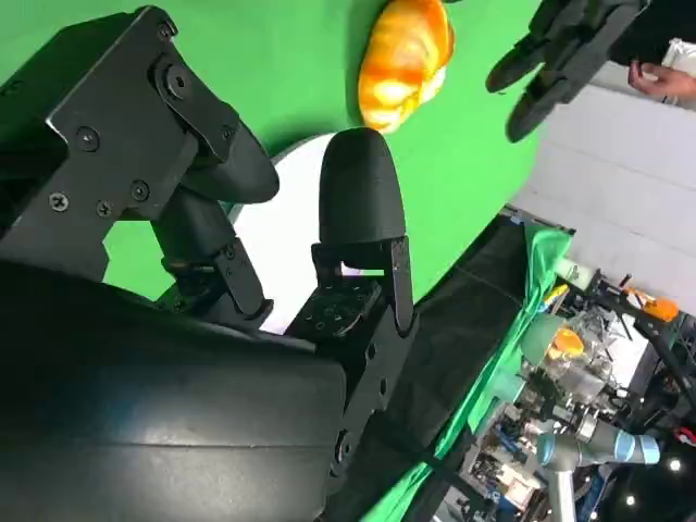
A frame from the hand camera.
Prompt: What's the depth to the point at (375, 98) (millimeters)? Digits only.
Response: 297

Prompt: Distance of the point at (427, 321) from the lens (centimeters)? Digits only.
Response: 78.3

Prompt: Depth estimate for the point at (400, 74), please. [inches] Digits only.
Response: 11.3

